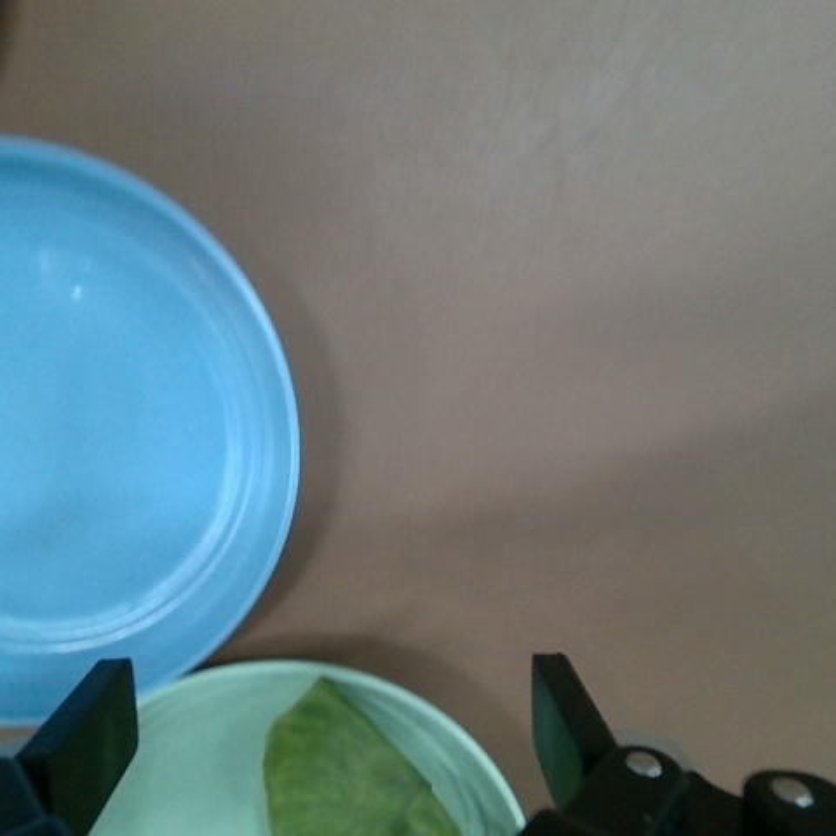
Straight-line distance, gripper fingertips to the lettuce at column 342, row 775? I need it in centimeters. about 11.5 centimeters
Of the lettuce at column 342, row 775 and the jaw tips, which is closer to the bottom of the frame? the lettuce at column 342, row 775
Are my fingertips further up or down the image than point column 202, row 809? up
